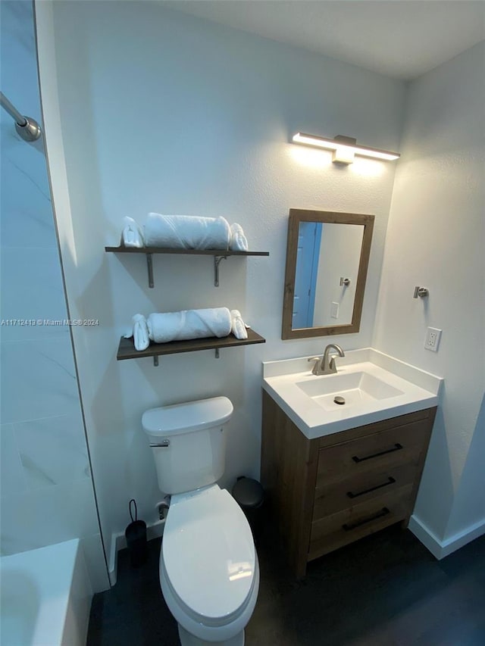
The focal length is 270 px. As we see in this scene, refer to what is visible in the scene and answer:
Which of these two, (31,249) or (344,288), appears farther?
(344,288)

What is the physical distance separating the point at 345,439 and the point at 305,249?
97cm

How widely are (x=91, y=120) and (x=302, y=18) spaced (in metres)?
0.93

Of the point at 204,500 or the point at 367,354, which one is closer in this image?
the point at 204,500

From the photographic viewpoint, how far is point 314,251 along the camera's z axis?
149 cm

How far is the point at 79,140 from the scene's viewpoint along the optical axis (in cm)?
103

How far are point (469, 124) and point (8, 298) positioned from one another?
78.7 inches

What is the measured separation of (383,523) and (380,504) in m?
0.16

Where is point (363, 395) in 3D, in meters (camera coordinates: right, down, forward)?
(0.73, 0.44, 1.63)

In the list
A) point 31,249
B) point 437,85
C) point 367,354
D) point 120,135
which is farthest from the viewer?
point 367,354

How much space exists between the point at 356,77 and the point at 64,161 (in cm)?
144

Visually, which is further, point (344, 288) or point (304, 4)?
point (344, 288)

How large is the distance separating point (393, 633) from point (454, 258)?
5.60 ft

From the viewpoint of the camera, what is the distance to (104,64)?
101 cm

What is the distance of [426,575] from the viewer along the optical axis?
1.38 meters

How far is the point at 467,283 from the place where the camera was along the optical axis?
4.12ft

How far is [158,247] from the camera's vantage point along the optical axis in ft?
3.46

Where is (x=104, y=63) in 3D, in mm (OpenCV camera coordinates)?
(-521, -979, 1012)

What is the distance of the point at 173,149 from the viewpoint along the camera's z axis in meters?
1.15

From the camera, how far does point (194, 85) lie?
1.13 meters

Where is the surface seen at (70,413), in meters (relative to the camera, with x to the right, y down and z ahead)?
(-0.67, 0.35, 1.05)

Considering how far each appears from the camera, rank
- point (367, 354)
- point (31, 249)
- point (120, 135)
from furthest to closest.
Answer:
point (367, 354)
point (120, 135)
point (31, 249)

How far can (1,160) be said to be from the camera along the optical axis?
0.82 meters
